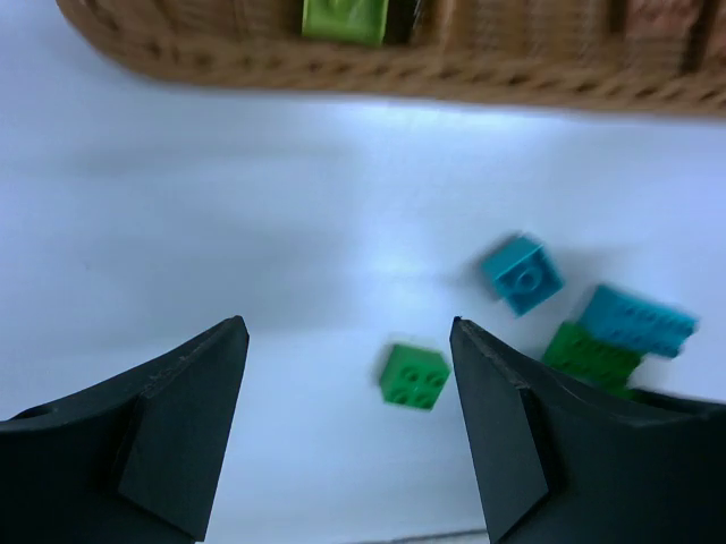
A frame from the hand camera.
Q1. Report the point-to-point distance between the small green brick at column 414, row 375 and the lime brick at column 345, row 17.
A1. around 18.4 cm

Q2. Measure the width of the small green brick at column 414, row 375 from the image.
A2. around 3.8 cm

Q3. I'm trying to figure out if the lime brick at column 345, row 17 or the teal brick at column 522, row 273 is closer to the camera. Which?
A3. the lime brick

